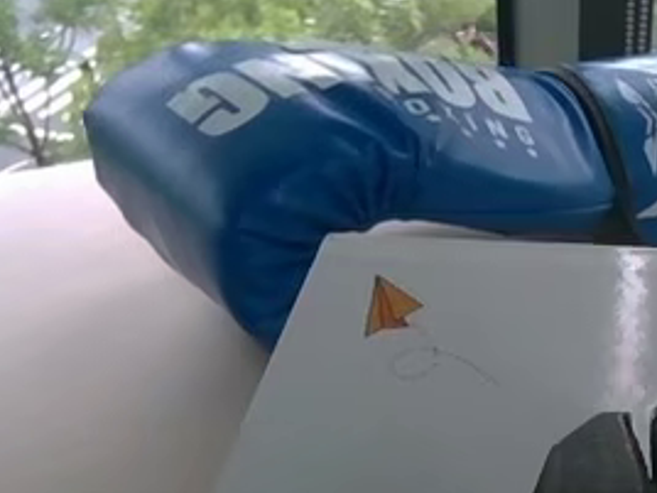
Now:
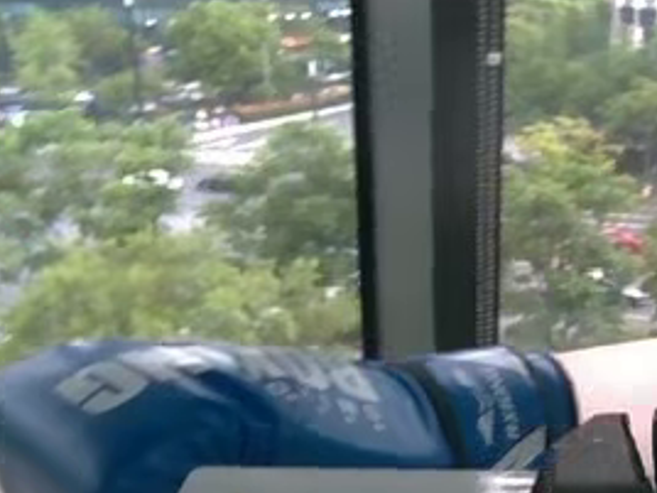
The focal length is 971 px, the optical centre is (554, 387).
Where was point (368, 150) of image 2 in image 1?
out of view
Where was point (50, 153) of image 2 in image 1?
out of view
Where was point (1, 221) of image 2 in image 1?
out of view
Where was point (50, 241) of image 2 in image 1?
out of view
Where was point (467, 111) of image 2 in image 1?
out of view
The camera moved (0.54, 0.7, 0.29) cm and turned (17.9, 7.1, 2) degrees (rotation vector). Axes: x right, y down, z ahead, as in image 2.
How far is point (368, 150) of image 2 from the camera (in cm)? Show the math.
In image 1: out of view, so can't triangulate
Depth by eye ≈ 82.0 cm
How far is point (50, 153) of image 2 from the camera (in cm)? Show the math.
In image 1: out of view, so can't triangulate
Depth by eye ≈ 82.6 cm
